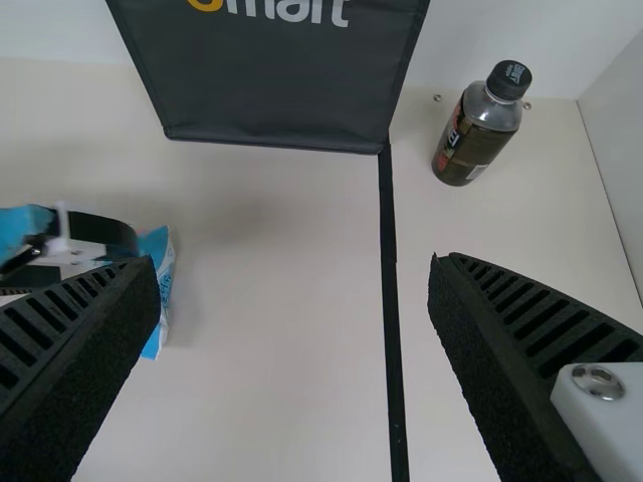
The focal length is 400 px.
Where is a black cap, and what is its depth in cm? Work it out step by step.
Location: (509, 79)
Endpoints: (499, 97), (520, 62)
Apparent span = sqrt((520 - 499)**2 + (97 - 62)**2) = 41 px
Actual span ~ 3.9 cm
Distance = focal length * actual span / apparent span = 400 * 3.9 / 41 = 38.0 cm
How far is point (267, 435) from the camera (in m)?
0.385
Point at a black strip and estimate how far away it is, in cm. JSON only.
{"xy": [385, 166], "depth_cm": 53.6}
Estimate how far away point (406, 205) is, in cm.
51.1
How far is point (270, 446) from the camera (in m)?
0.381
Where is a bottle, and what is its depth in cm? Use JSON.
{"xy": [487, 114], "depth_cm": 42.4}
